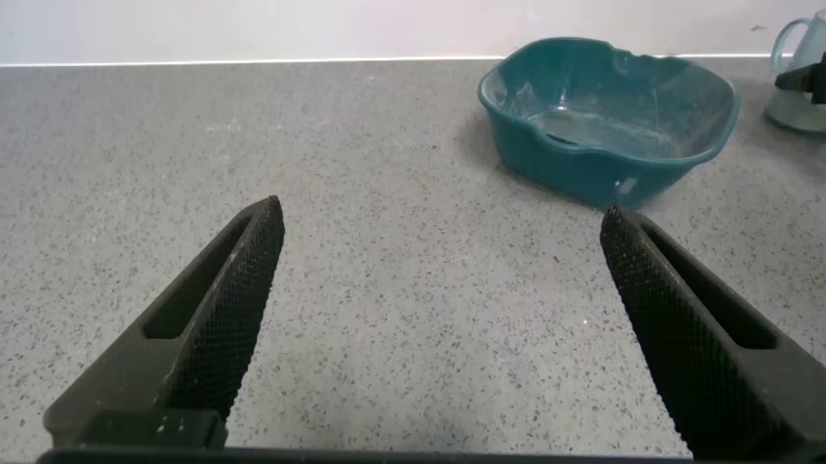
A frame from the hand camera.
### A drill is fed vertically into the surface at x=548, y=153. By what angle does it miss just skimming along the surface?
22°.

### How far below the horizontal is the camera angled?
46°.

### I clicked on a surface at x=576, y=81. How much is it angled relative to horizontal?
71°.

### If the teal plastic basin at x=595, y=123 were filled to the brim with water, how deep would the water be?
7 cm.

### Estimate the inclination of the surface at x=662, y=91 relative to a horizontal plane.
75°.

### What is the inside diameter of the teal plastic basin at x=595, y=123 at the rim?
20 cm.

